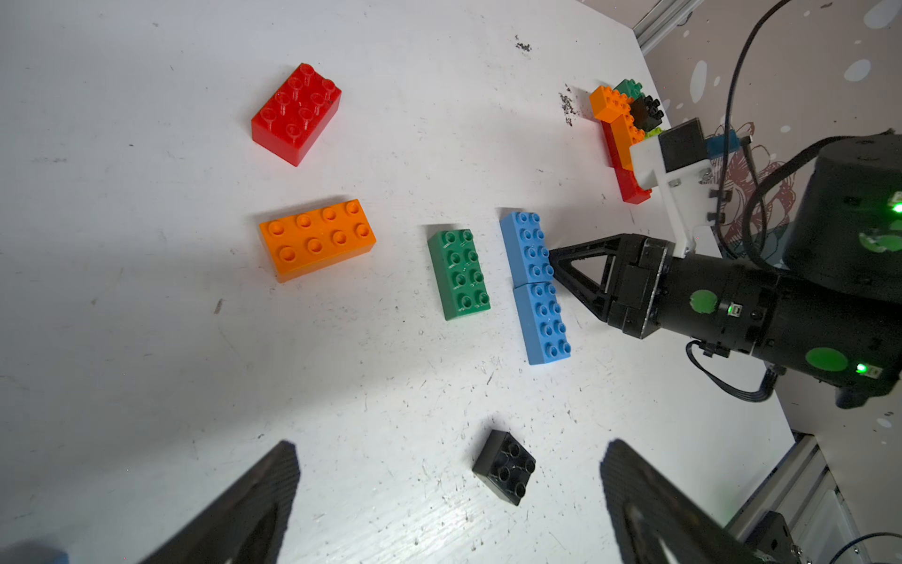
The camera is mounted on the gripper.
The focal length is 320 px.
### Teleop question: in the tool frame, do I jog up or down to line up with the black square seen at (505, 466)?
down

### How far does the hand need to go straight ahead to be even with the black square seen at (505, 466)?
approx. 0.073 m

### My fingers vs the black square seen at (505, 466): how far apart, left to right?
0.038 m to the right

